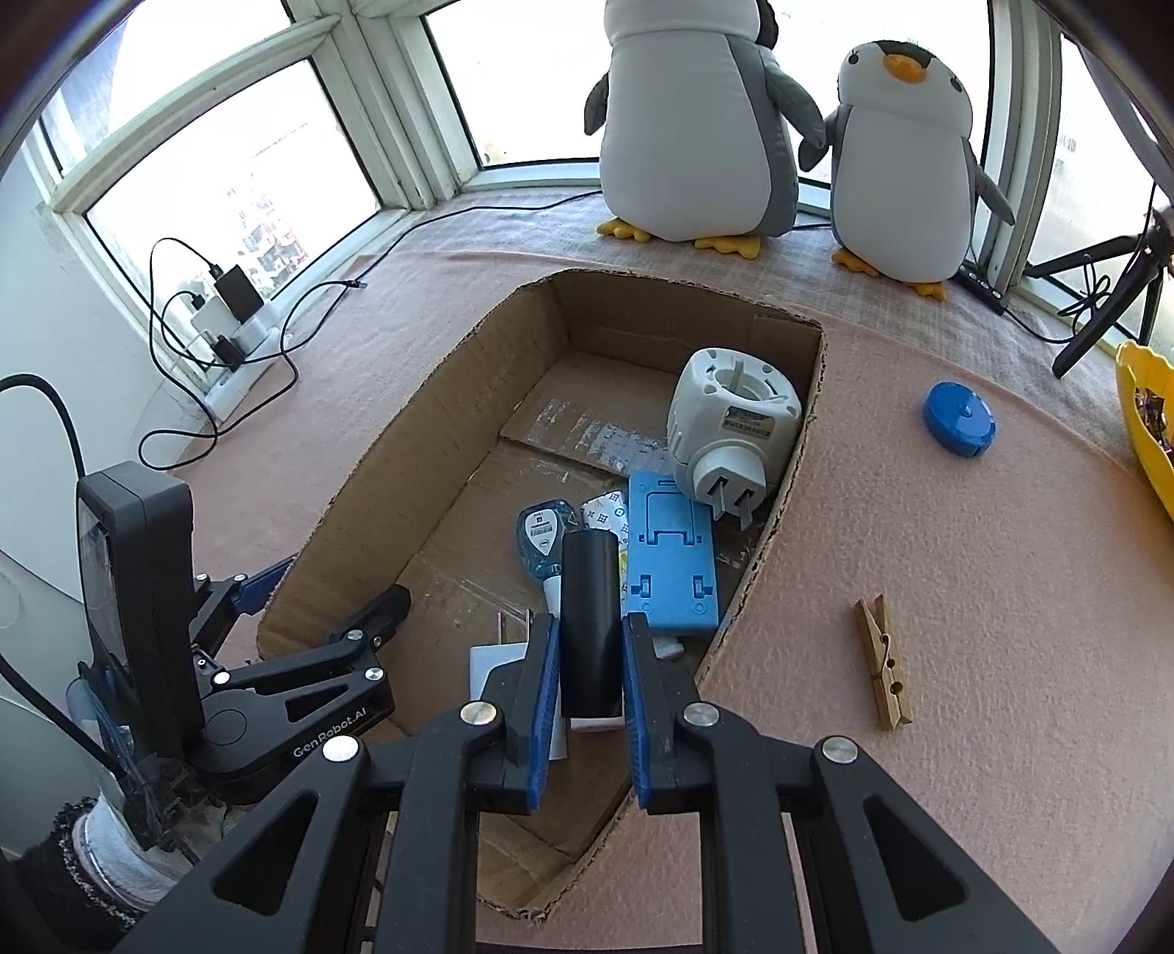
Prompt: Pick the item nearer the photo's left edge: the blue round tape measure or the black cylinder seen at (588, 621)?
Response: the black cylinder

Prompt: If the photo were cut along a vertical line running between the blue round tape measure and the black cylinder seen at (588, 621), which piece would hold the black cylinder seen at (588, 621), the left or right one?
Response: left

Prompt: If an editor dragged the two together until they overlapped, respecting occlusion by depth, which of the black cylinder seen at (588, 621) or the blue round tape measure would stay fully visible?
Response: the black cylinder

Prompt: Advising a photographer using on-camera flash on two matching objects: which risks being underexposed, the blue round tape measure or the black cylinder seen at (588, 621)?
Response: the blue round tape measure

Prompt: Reading the picture upward from its lower edge, which comes last, the black cylinder seen at (588, 621) or the blue round tape measure?
Response: the blue round tape measure

Prompt: If you convert top-origin pixel y to y-up coordinates using y' = height - y, which has the smaller y', the black cylinder seen at (588, 621) or the blue round tape measure?
Response: the black cylinder

